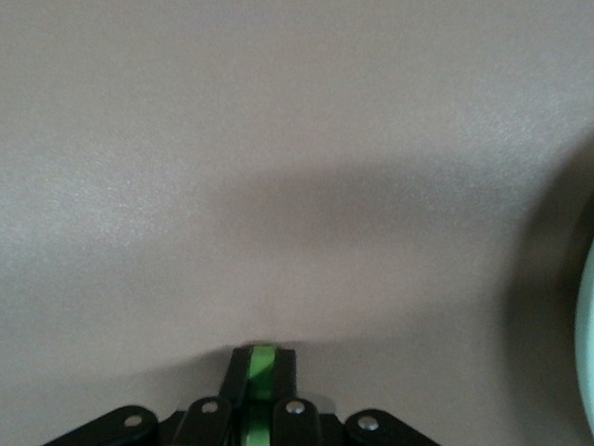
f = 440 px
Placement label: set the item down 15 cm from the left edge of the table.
**Question:** How far away does the point at (259, 399) sit from the point where this was shot?
**Answer:** 14.5 cm

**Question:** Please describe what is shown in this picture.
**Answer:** The picture shows a plain greyish surface with soft shadows, a black gripper with a green strip at the bottom, and the curved edge of a pale object at the right.

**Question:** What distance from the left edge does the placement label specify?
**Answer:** 15 cm

**Question:** Give the 3D distance separating the point at (259, 399) and the point at (515, 192).
**Answer:** 12.1 cm

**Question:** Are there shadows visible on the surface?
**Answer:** Yes, there are shadows on the surface.

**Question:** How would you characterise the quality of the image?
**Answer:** The image is somewhat dim and grainy.

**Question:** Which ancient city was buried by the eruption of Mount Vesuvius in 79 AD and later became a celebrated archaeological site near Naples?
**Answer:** Pompeii

**Question:** Say whether the point at (404, 77) is located less than 40 cm from the camera that shot this. True or false?
**Answer:** True

